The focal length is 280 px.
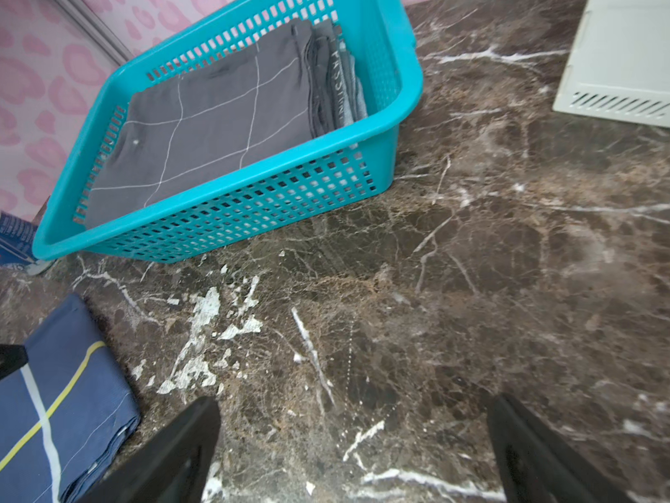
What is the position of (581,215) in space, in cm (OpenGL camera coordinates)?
(18.8, 2.6, -20.5)

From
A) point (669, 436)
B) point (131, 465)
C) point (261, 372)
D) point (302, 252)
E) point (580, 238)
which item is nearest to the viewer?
point (131, 465)

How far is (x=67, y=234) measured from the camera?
281 mm

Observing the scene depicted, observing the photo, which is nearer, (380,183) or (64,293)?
(380,183)

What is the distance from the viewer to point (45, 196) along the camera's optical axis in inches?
23.02

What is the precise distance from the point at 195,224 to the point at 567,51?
0.392 meters

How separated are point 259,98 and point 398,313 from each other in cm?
23.6

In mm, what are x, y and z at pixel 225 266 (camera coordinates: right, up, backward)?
(-120, -15, -318)

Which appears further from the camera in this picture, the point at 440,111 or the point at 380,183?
the point at 440,111

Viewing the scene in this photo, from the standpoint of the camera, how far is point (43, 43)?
0.566 meters

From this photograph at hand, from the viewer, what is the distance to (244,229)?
0.293 meters

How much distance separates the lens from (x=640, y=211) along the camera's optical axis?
0.191 metres

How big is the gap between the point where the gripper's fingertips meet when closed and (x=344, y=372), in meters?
0.135

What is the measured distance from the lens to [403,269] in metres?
0.240

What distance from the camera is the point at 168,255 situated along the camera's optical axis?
0.315 m

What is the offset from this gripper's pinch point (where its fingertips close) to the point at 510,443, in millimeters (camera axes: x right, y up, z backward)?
(44, 0, 17)

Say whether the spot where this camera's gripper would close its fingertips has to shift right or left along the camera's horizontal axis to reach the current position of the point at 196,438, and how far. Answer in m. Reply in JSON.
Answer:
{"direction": "left", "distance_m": 0.046}

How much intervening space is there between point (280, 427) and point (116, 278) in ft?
0.988

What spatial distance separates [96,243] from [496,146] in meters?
0.370

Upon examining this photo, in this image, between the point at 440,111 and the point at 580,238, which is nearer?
the point at 580,238

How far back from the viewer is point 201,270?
1.078 feet

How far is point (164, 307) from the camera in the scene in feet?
1.075

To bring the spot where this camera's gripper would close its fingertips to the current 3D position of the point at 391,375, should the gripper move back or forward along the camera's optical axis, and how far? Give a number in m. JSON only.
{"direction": "forward", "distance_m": 0.115}

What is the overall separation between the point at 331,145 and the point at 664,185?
243 millimetres

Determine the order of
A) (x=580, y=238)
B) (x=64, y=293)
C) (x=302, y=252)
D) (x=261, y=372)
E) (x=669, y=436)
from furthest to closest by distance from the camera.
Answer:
(x=64, y=293)
(x=302, y=252)
(x=261, y=372)
(x=580, y=238)
(x=669, y=436)

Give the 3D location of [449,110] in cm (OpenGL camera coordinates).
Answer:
(12.1, 13.8, -29.0)

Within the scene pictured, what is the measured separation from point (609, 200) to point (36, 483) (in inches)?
21.93
